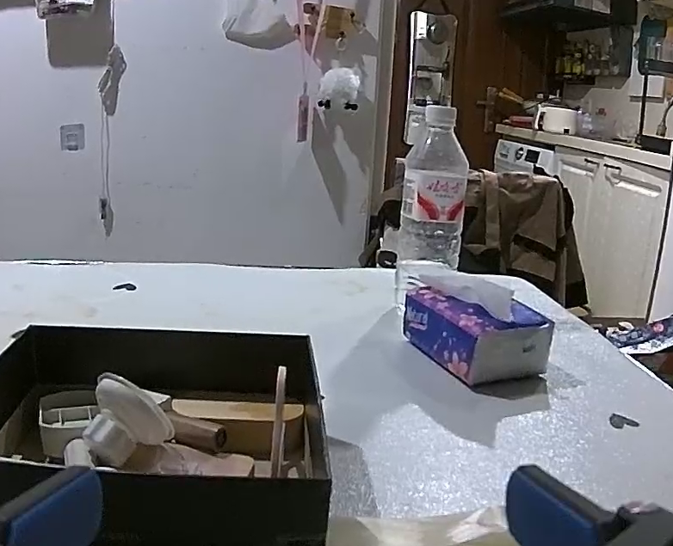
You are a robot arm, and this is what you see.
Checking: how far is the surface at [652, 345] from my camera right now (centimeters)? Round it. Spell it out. one hundred seventy-six centimetres
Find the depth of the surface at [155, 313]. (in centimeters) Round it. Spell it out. sixty-five centimetres
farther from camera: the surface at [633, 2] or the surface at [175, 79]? the surface at [633, 2]
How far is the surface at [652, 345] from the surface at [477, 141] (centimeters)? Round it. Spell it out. one hundred ninety-five centimetres
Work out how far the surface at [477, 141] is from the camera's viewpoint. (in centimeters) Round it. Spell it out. three hundred forty-seven centimetres
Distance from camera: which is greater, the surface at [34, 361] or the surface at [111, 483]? the surface at [34, 361]
